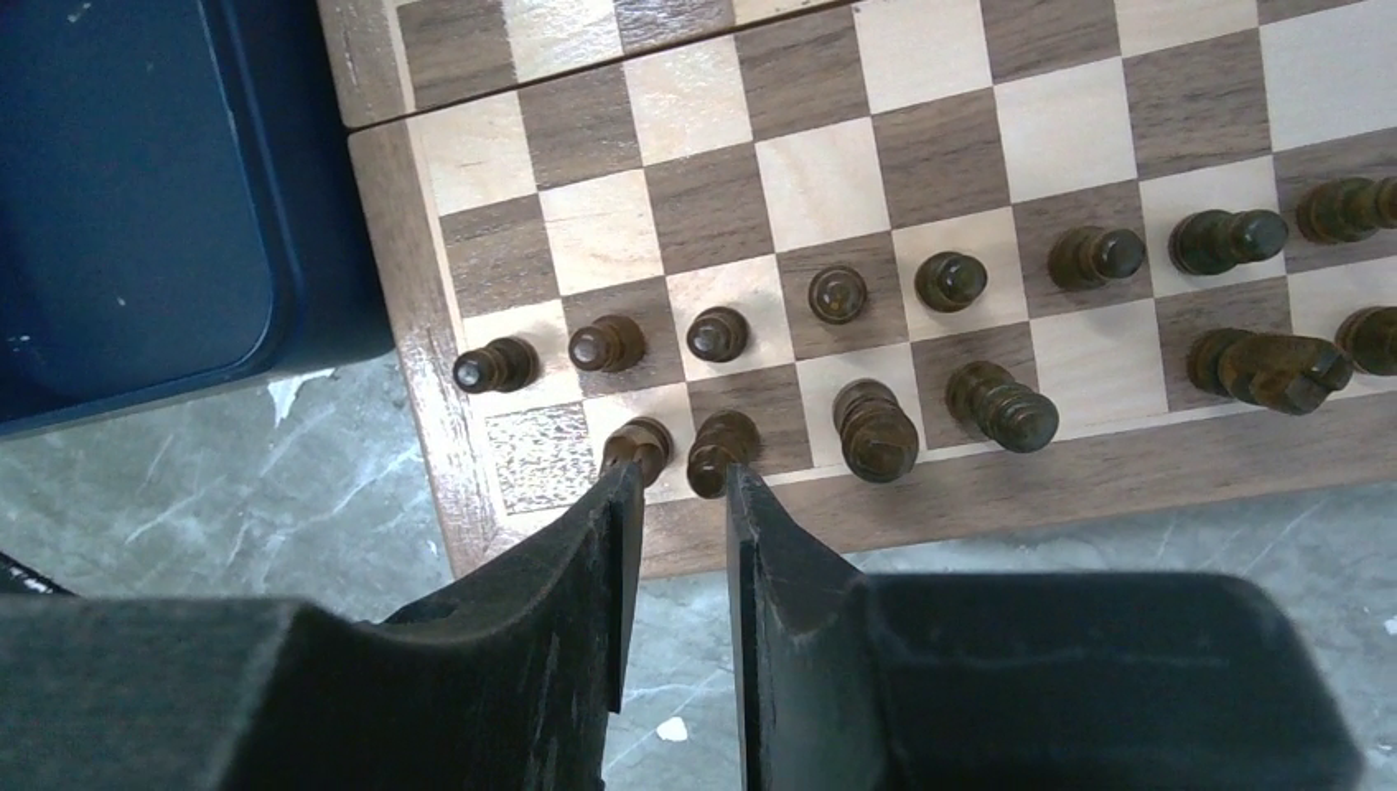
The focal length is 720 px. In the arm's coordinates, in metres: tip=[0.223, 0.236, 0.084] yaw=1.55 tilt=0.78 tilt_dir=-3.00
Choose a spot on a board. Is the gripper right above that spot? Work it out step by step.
Board: pixel (875, 132)
Where the gripper would land: (706, 456)
Error right in the image ≈ 0.040 m
Error up in the image ≈ 0.082 m
Image right, in the arm's axes = (cos(yaw), sin(yaw)) = (cos(1.55), sin(1.55)) = (0.021, 1.000)
Image up, in the arm's axes = (-sin(yaw), cos(yaw)) = (-1.000, 0.021)
Move = error right × image right + error up × image up = 0.040 × (0.021, 1.000) + 0.082 × (-1.000, 0.021) = (-0.081, 0.042) m
New position = tip + move = (0.223, 0.236) + (-0.081, 0.042) = (0.142, 0.278) m
Distance to move = √((-0.081)² + 0.042²) = 0.091 m
Lined up (within 0.02 m)? 0.091 ≥ 0.02, so no
